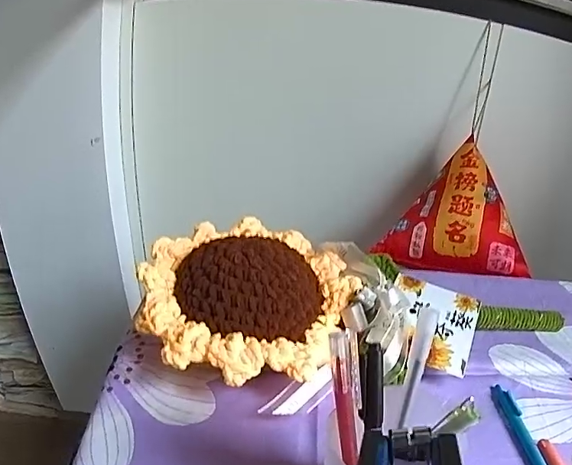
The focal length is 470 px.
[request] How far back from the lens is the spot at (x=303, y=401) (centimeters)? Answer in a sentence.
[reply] Relative to the camera, the spot at (x=303, y=401) sits at a depth of 34.8 cm.
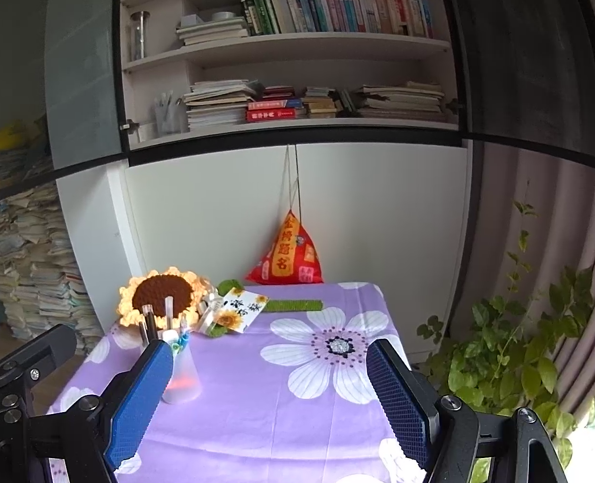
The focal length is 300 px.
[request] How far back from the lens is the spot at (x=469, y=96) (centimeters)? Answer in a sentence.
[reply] Relative to the camera, the spot at (x=469, y=96) sits at a depth of 70.1 cm.
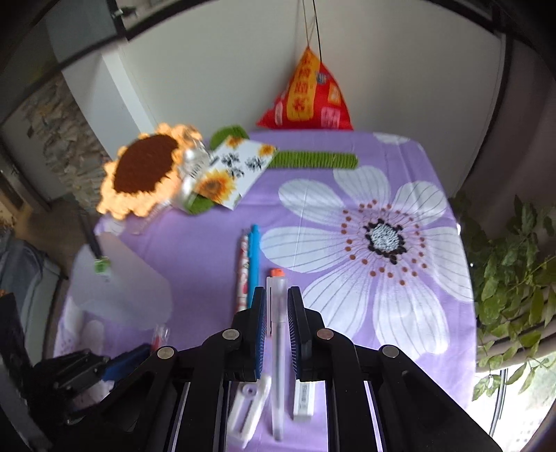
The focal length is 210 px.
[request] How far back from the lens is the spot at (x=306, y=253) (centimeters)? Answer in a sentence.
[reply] Relative to the camera, the spot at (x=306, y=253) sits at a depth of 21.8 cm.
